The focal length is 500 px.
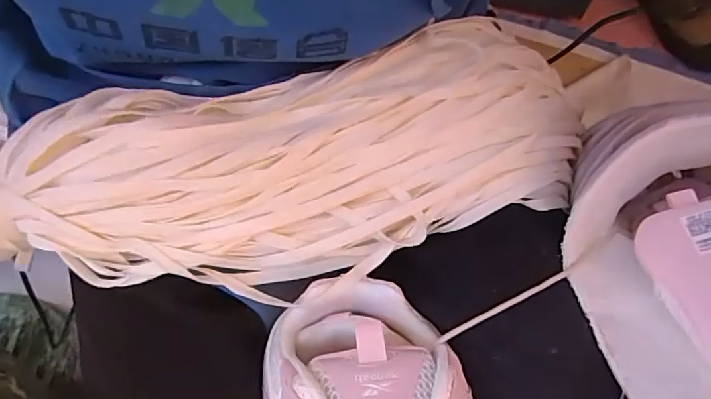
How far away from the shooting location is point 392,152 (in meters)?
0.310

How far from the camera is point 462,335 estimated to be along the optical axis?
29.7cm

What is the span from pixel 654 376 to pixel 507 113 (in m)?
0.173

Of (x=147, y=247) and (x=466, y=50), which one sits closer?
(x=147, y=247)

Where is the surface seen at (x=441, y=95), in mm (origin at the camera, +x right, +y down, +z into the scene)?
(55, -67, 320)

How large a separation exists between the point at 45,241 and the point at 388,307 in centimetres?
20.5

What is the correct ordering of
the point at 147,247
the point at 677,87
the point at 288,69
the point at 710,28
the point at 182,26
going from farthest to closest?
the point at 710,28 > the point at 677,87 > the point at 288,69 > the point at 147,247 > the point at 182,26

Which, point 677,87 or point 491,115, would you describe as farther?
point 677,87

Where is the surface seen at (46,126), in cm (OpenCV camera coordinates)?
(-16.8, -3.9, 26.5)

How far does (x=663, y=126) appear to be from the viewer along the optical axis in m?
0.285

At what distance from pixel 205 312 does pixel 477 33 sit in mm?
270

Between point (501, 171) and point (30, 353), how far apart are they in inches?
25.20

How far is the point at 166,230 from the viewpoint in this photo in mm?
282

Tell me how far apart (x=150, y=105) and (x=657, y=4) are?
908 millimetres

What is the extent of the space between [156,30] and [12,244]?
156mm

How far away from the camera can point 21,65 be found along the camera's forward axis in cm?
33.2

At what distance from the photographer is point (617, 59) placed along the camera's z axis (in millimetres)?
831

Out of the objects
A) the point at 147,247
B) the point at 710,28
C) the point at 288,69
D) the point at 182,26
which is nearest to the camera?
the point at 182,26

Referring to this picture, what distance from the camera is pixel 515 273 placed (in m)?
0.307

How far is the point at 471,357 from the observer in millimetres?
296

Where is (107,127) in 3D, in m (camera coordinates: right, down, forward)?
(-0.133, -0.039, 0.263)

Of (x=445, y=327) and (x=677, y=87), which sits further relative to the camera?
(x=677, y=87)

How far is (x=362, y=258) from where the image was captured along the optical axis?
32.7 centimetres
